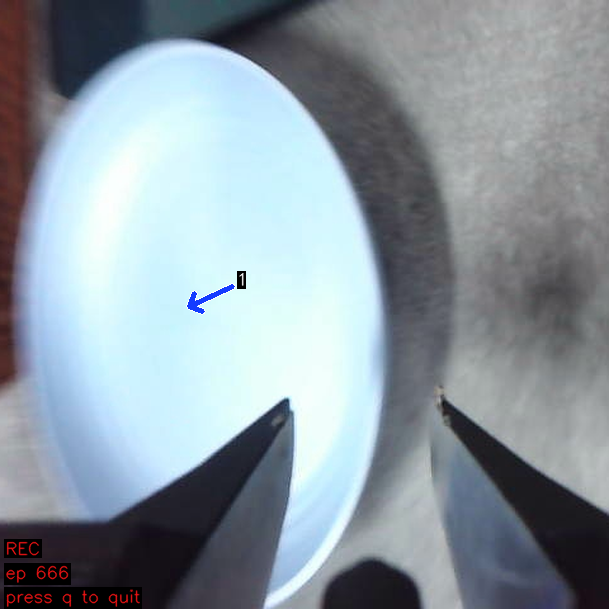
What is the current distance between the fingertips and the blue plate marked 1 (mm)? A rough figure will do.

129mm in a straight line.

